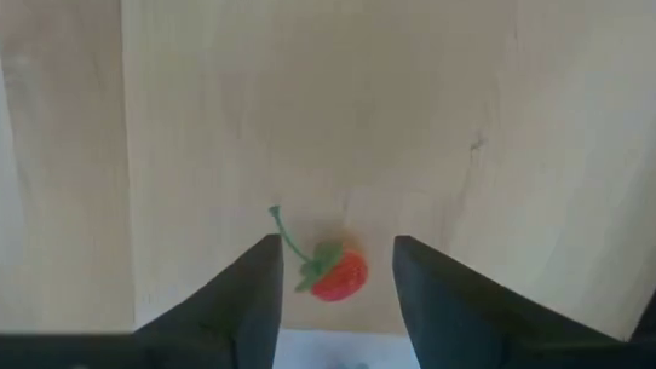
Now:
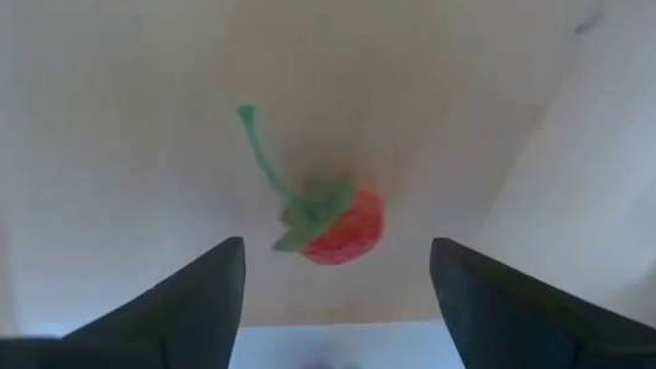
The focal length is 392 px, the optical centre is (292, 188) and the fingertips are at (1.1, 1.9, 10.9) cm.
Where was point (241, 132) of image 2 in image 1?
[272, 221]
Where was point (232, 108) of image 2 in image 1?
[266, 208]
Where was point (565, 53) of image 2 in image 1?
[468, 161]
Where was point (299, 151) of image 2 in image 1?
[308, 229]
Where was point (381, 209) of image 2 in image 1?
[362, 264]
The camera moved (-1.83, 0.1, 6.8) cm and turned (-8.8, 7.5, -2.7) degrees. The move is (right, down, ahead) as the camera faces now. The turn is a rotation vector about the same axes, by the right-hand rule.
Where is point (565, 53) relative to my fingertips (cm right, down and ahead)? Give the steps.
Same point in image 1: (468, 161)
Lens distortion: small
With the camera's turn undone = (468, 161) rotated by (8.8, -7.5, 2.7) degrees = (415, 109)
Parallax in x = 415 - 565 = -150 px
Pixels from centre = 415 - 292 = 123 px
Depth = (focal length · move right - pixels from centre · move ahead) / parallax = (392 · (-1.83) - 123 · 6.8) / (-150) = (-717.36 - 836.4) / (-150) = -1553.76 / (-150) = 10.4 cm
Right of the camera = (x - centre x) · depth / focal length = (565 - 292) · 10.4 / 392 = 7.2 cm
Down from the camera = (y - centre y) · depth / focal length = (53 - 188) · 10.4 / 392 = -3.6 cm
Offset = (right, down, depth) - fingertips = (7.2, -3.6, 10.4) - (1.1, 1.9, 10.9) = (6.1, -5.5, -0.5) cm
Is that point where the fingertips would close? no
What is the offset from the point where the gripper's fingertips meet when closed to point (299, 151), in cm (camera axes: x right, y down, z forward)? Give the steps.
Same point in image 1: (308, 229)
Lens distortion: small
With the camera's turn undone = (308, 229) rotated by (8.8, -7.5, 2.7) degrees = (256, 168)
Parallax in x = 256 - 299 = -43 px
Pixels from centre = 256 - 292 = -36 px
Depth = (focal length · move right - pixels from centre · move ahead) / parallax = (392 · (-1.83) - (-36) · 6.8) / (-43) = (-717.36 - (-244.8)) / (-43) = -472.56 / (-43) = 11.0 cm
Right of the camera = (x - centre x) · depth / focal length = (299 - 292) · 11.0 / 392 = 0.2 cm
Down from the camera = (y - centre y) · depth / focal length = (151 - 188) · 11.0 / 392 = -1.0 cm
Offset = (right, down, depth) - fingertips = (0.2, -1.0, 11.0) - (1.1, 1.9, 10.9) = (-0.9, -2.9, 0.1) cm
Is that point where the fingertips would close? no
